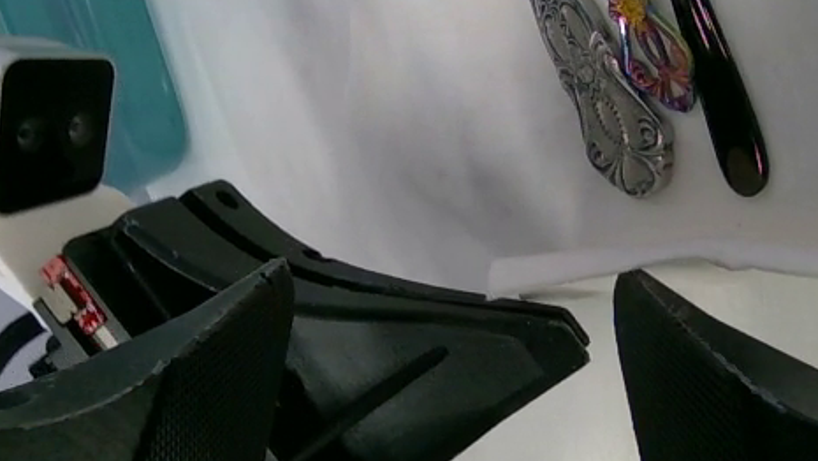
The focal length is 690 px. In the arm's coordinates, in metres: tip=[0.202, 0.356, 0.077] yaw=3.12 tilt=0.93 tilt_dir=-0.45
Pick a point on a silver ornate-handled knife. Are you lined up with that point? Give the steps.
Silver ornate-handled knife: pixel (628, 141)
Spot straight below the gripper: (626, 199)
Gap right in the image: about -0.001 m
Gap up in the image: about 0.017 m
Image right, in the arm's axes = (cos(yaw), sin(yaw)) = (cos(3.12), sin(3.12)) = (-1.000, 0.022)
Image up, in the arm's axes = (-sin(yaw), cos(yaw)) = (-0.022, -1.000)
Move = gap right * image right + gap up * image up = -0.001 * (-1.000, 0.022) + 0.017 * (-0.022, -1.000) = (0.001, -0.017) m
Target = tip + move = (0.202, 0.356) + (0.001, -0.017) = (0.203, 0.339) m
Length of the move = sqrt(0.001^2 + (-0.017)^2) = 0.017 m
Lined up (within 0.02 m)? 0.017 < 0.02, so yes
